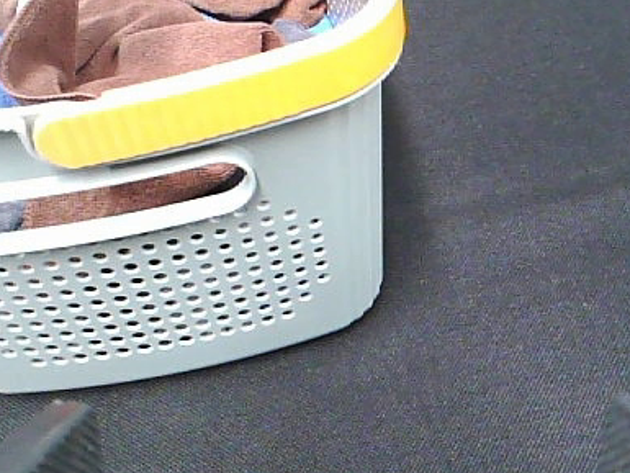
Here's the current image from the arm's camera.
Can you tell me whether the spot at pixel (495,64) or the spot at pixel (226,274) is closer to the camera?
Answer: the spot at pixel (226,274)
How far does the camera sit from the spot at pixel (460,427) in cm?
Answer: approx. 39.4 centimetres
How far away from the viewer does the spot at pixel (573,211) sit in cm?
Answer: approx. 47.6 centimetres
